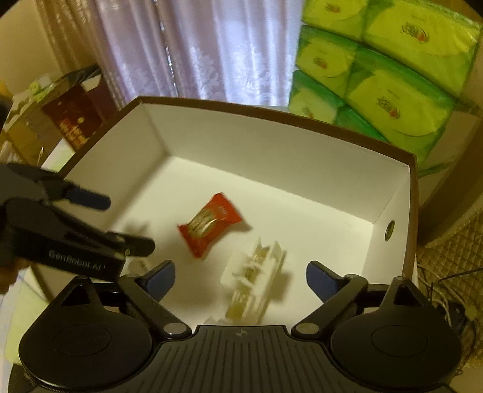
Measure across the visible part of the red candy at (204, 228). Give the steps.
Actual span ≈ 6.6 cm
Opposite edges: (187, 244), (232, 204)
Apparent span = √((232 − 187)² + (244 − 204)²) = 60 px
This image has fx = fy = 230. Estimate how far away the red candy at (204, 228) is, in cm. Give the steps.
Depth = focal length × actual span ÷ apparent span = 230 × 6.6 ÷ 60 = 25.3 cm
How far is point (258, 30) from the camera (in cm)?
81.5
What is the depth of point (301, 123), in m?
0.18
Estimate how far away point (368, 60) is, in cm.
16.8
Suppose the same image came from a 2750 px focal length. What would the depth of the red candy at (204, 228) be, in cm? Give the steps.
Depth = focal length × actual span ÷ apparent span = 2750 × 6.6 ÷ 60 = 302.5 cm
